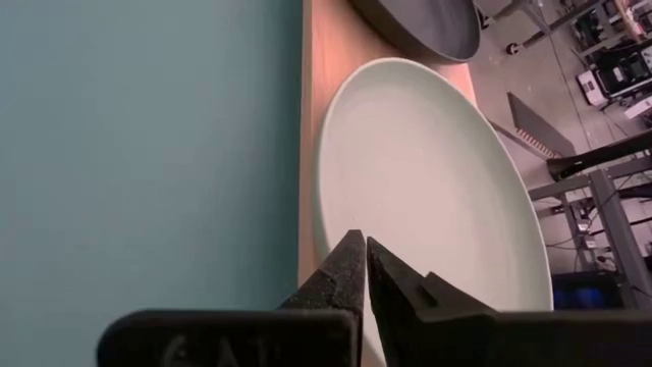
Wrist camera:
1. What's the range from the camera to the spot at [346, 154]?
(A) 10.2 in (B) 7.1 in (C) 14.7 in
B
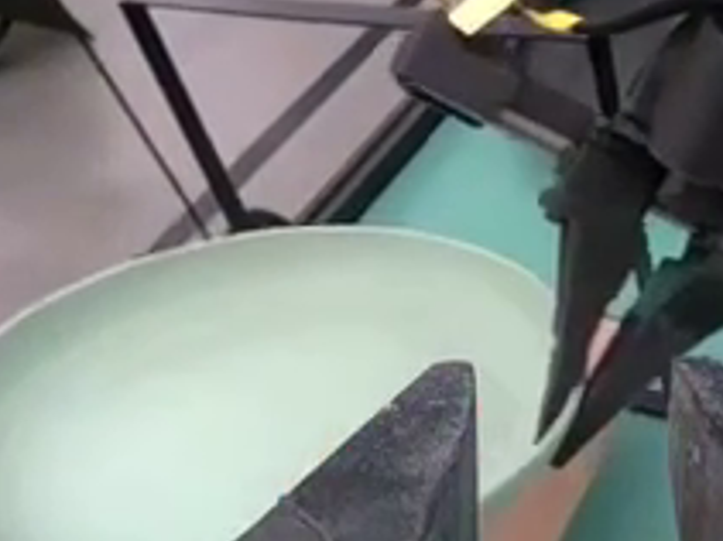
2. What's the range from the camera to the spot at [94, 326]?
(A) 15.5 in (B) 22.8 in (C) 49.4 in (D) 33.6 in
A
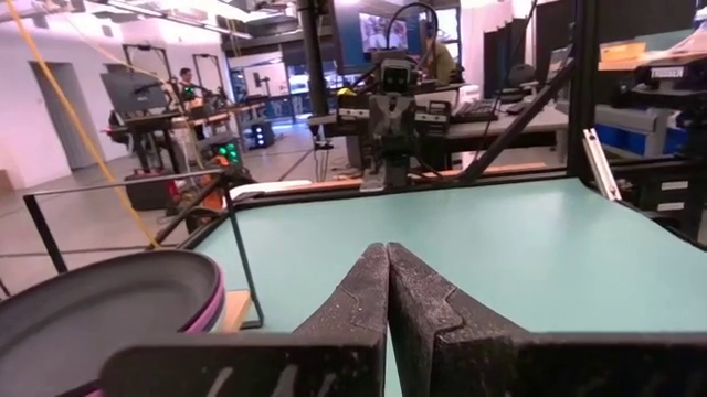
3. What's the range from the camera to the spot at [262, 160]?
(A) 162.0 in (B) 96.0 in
A
